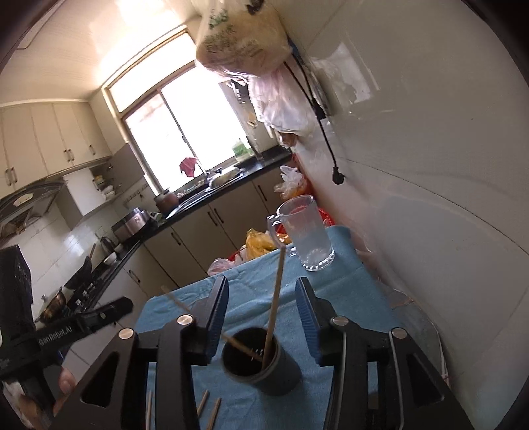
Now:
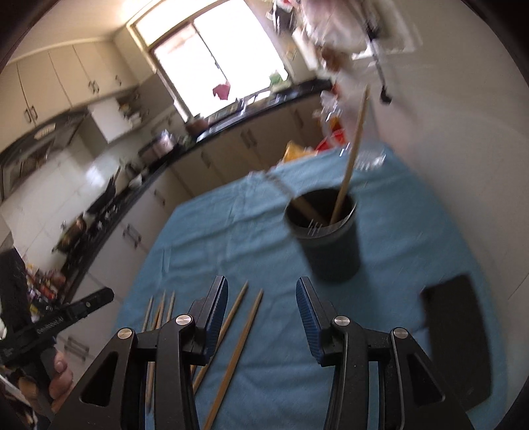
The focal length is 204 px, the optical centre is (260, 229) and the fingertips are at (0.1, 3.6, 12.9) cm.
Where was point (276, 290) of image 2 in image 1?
[231, 397]
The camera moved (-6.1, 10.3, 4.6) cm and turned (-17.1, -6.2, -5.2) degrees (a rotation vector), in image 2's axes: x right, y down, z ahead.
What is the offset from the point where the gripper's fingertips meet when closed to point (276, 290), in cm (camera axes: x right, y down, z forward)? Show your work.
In image 1: (231, 397)
Lens distortion: too large to triangulate
Depth by eye ≈ 27.7 cm
Right of the camera ≈ 2.2 cm
Down from the camera ≈ 8.7 cm
From the fingertips = (right, down, depth) - fingertips = (2.2, 8.7, 27.7) - (0.1, 3.6, 12.9) = (2.1, 5.1, 14.8) cm
Would the fingertips close on that exact spot? no
